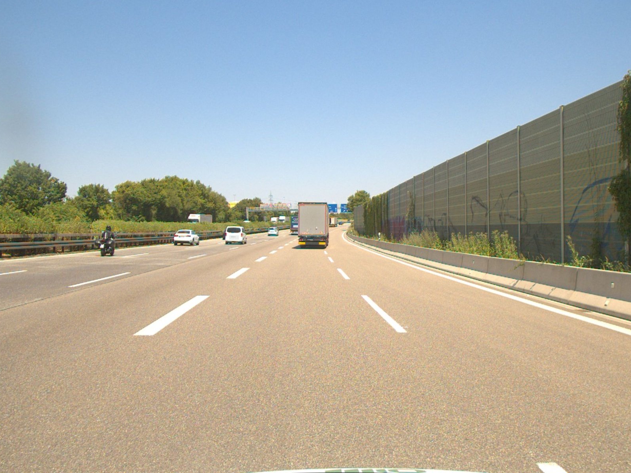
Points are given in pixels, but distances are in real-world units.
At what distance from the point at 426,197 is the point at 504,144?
17124 mm

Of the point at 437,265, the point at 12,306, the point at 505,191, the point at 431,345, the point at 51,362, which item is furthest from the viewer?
the point at 437,265

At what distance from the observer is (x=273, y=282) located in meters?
19.6

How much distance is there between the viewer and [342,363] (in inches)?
298

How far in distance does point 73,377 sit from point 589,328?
317 inches

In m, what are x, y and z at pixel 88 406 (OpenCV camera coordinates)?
(-1.99, 1.42, 5.69)

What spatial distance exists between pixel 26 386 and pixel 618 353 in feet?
23.5

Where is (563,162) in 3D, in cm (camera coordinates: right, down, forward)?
(791, -224, 1999)

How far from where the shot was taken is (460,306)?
13.8m

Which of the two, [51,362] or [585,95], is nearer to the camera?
[51,362]

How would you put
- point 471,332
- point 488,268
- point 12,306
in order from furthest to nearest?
point 488,268, point 12,306, point 471,332

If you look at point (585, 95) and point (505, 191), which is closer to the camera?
point (585, 95)

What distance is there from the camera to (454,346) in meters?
8.80

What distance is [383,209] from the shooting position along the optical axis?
68.2m

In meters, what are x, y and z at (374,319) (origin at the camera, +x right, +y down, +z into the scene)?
(1.07, 1.43, 11.51)

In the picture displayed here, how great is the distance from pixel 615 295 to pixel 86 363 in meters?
10.2

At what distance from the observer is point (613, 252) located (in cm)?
1636

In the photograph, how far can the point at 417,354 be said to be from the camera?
8.24m

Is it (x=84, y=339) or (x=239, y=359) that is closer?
(x=239, y=359)

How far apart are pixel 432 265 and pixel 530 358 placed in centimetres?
2250

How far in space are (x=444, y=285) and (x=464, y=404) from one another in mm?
13929

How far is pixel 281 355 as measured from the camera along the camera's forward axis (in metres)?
8.14

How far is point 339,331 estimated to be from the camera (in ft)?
33.3
